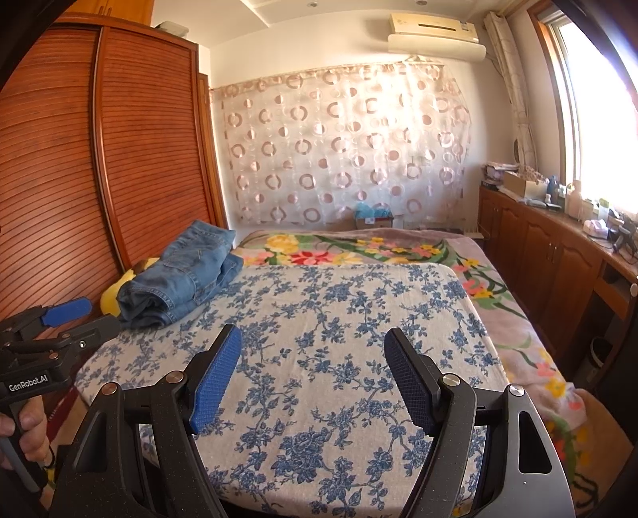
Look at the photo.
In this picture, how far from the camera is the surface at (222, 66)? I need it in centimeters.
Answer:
175.6
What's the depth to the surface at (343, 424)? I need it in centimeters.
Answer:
21.6
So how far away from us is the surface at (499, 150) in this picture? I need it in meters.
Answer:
1.577
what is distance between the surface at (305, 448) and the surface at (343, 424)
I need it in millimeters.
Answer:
47
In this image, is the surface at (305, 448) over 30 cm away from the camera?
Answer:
nope
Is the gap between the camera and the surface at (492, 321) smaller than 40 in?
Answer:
yep
